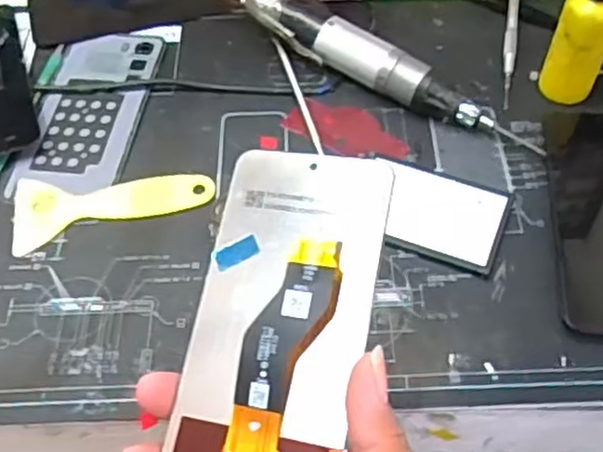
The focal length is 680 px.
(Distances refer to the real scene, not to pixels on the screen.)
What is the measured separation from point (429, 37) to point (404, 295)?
21.9 cm

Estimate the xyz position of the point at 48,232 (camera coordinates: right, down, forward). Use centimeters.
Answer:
(-15.6, 0.4, 42.4)

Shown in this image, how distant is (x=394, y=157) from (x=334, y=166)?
6.26 inches

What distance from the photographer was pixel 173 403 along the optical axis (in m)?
0.277

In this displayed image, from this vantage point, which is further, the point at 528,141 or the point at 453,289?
the point at 528,141

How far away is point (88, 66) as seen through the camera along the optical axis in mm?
504

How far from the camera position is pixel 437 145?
0.453 metres

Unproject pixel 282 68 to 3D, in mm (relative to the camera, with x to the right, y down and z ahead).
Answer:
(-13, -115, 495)

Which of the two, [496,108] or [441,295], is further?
[496,108]

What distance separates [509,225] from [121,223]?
9.54 inches

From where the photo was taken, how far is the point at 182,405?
27.5 cm

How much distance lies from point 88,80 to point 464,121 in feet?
0.884

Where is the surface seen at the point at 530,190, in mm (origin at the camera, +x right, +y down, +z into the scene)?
(146, -23, 428)

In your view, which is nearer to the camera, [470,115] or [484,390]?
[484,390]

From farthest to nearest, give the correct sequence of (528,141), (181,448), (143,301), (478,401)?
1. (528,141)
2. (143,301)
3. (478,401)
4. (181,448)

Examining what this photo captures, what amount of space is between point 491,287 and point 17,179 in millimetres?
307

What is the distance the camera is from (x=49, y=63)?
0.506 meters

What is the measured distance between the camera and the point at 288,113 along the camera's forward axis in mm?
472

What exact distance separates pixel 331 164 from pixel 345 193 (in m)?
0.015

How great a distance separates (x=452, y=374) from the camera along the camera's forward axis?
36.4 cm

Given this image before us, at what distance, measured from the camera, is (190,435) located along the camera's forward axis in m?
0.271

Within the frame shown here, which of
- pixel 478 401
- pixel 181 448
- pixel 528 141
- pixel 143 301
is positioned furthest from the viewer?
pixel 528 141

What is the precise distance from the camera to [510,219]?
416mm
